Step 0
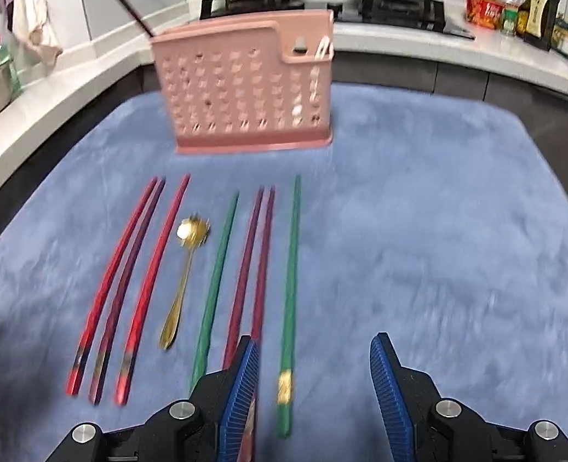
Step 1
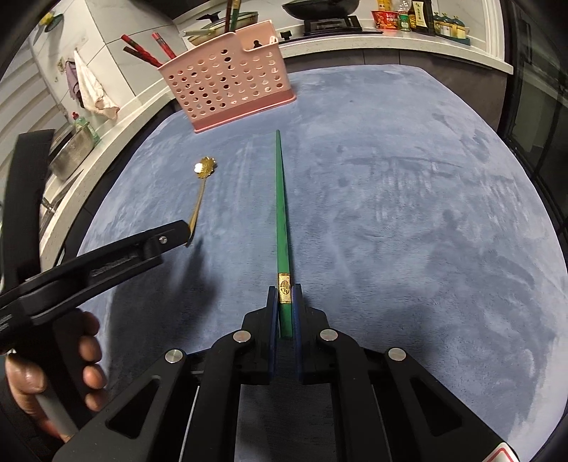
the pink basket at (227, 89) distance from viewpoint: 10.6 inches.
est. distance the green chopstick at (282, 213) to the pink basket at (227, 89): 9.8 inches.
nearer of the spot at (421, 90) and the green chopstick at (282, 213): The green chopstick at (282, 213).
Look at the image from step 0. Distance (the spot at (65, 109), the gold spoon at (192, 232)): 18.0 inches.
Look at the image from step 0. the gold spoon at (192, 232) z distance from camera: 10.8 inches.
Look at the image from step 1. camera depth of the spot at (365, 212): 6.2 inches.
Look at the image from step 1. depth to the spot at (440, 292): 4.3 inches.
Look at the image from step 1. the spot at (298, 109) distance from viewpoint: 10.9 inches.
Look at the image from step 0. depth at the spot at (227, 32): 11.0 inches.
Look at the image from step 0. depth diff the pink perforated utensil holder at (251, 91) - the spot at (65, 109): -6.8 inches.
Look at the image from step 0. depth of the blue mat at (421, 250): 10.2 inches.
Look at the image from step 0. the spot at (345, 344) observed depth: 8.2 inches.
